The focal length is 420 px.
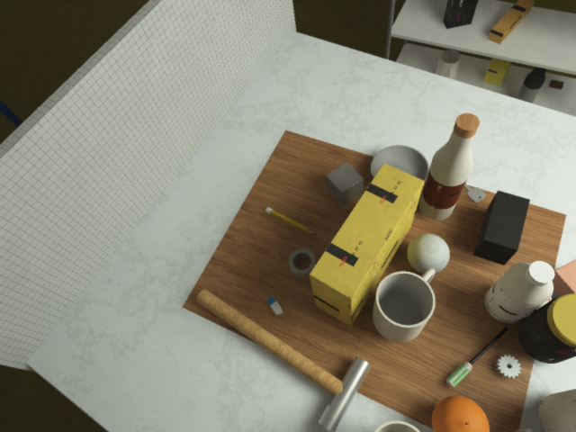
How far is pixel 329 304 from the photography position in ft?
2.109

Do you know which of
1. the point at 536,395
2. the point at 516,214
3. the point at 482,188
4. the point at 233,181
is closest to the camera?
the point at 536,395

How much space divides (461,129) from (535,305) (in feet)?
0.856

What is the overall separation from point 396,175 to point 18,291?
608 mm

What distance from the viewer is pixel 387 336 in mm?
653

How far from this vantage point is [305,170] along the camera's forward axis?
33.00 inches

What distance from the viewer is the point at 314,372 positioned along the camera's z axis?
634 millimetres

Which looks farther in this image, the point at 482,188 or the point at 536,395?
the point at 482,188

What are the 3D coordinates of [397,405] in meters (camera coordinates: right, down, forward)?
(0.162, 0.281, 0.622)

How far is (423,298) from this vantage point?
64.2 cm

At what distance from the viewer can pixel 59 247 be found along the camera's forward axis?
686 millimetres

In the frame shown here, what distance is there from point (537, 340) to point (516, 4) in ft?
4.161

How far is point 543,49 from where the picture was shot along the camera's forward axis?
4.417ft

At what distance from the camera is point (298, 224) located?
0.773 metres

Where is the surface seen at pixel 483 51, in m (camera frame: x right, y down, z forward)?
(0.641, -0.538, 1.375)

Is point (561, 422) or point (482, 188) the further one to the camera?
point (482, 188)

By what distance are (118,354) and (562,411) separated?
66.0 centimetres
